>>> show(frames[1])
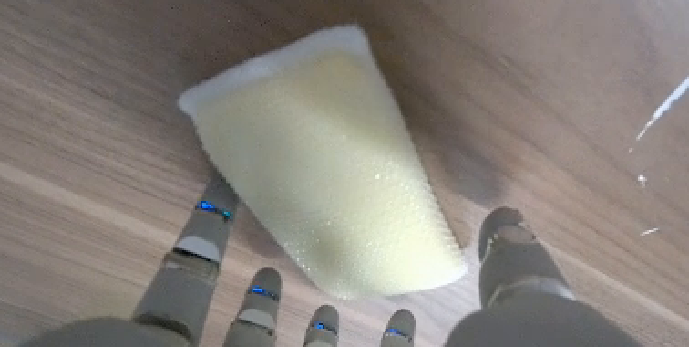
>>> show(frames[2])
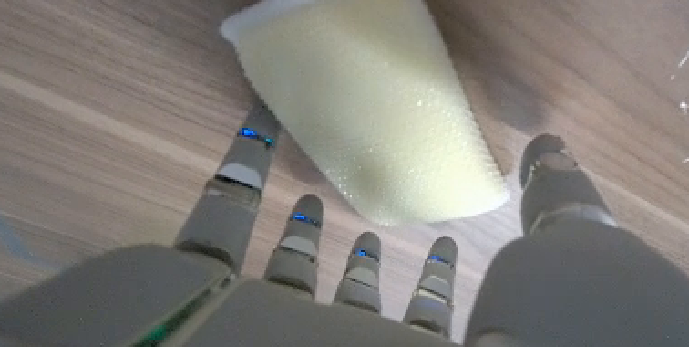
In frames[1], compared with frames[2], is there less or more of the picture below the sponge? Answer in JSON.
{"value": "less"}
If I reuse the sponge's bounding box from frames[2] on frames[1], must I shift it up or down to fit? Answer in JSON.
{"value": "down"}
